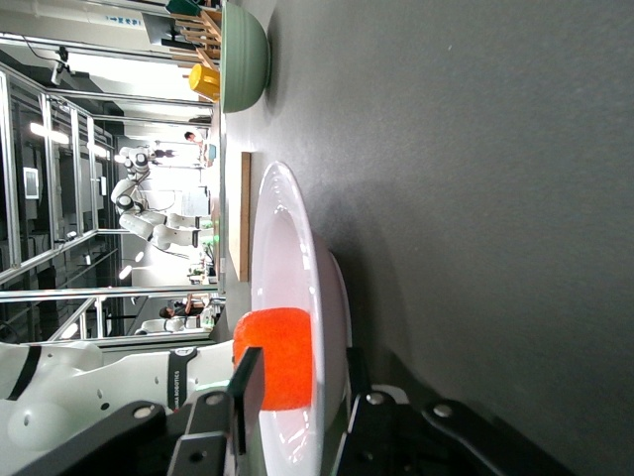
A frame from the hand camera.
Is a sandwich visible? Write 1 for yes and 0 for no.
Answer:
0
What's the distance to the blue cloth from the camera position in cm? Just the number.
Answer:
Blue cloth not found.
